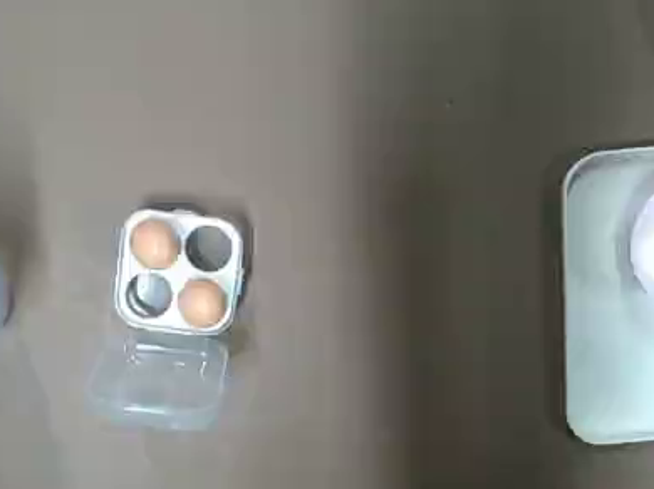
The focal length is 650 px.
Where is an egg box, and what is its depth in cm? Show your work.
Location: (180, 278)
Edge pixels: (118, 265), (242, 279)
Apparent size = sqrt((242 - 118)^2 + (279 - 265)^2) = 125 px
Actual size ≈ 10.8 cm
Distance from the camera = focal length * actual size / apparent size = 650 * 10.8 / 125 = 56.2 cm
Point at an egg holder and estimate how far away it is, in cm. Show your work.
Location: (146, 292)
Edge pixels: (118, 265), (242, 279)
Apparent size = sqrt((242 - 118)^2 + (279 - 265)^2) = 125 px
Actual size ≈ 10.8 cm
Distance from the camera = focal length * actual size / apparent size = 650 * 10.8 / 125 = 56.2 cm
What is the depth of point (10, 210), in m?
0.584
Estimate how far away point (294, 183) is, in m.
0.576
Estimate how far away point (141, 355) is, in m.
0.562
